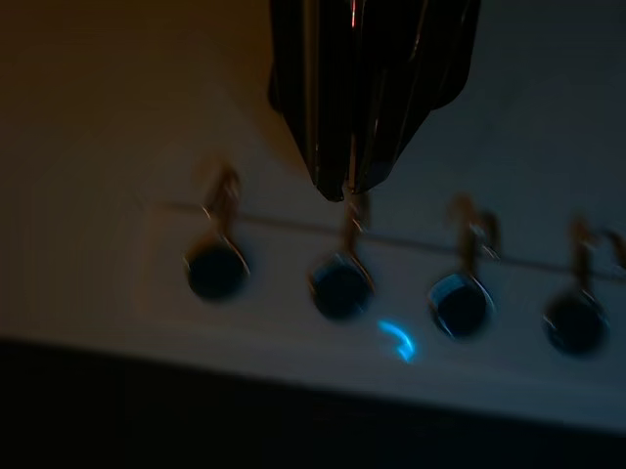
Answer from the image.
At what distance from the camera does the point at (203, 142) appear?
Around 127 mm.
what is distance of the point at (616, 287) to the camera
It's about 130 mm away.
Guess how far the hooks located at (342, 284) is from the lens.
Roughly 129 mm.
Are the camera and the point at (254, 275) separated by more than 300 mm? (yes/no)
no
